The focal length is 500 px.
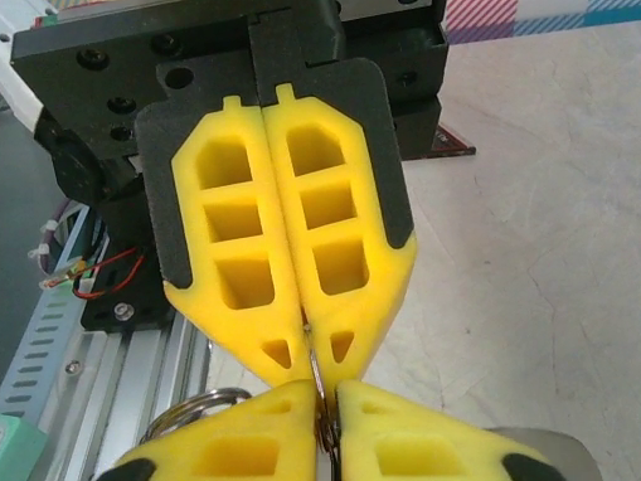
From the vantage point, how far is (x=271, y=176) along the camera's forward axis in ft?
0.320

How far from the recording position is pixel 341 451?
0.067m

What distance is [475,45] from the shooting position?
562 mm

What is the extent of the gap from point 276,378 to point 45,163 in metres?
0.517

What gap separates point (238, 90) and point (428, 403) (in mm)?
250

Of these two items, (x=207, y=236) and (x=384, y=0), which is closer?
(x=207, y=236)

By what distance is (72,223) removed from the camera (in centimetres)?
45.4

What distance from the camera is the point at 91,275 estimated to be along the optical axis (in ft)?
1.322

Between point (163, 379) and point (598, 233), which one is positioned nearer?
point (163, 379)

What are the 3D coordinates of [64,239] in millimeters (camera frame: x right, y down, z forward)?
(-230, -1, 443)

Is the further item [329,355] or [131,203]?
[131,203]

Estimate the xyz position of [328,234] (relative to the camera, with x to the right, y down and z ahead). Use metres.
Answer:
(0.001, -0.001, 0.096)

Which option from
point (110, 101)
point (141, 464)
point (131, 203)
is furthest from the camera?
point (131, 203)

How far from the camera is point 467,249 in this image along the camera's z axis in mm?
373

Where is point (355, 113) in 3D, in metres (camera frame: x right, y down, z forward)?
(0.007, -0.026, 0.101)

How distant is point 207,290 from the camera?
9.5cm

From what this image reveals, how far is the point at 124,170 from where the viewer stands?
0.330 meters

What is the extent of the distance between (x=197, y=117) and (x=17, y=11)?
0.279 m

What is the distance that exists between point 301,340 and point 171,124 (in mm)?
51

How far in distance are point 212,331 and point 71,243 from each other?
1.297ft

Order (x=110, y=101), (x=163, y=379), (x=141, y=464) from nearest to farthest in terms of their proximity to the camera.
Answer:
(x=141, y=464) < (x=110, y=101) < (x=163, y=379)

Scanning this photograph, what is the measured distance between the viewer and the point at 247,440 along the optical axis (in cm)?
7.1

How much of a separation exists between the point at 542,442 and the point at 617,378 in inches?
2.56
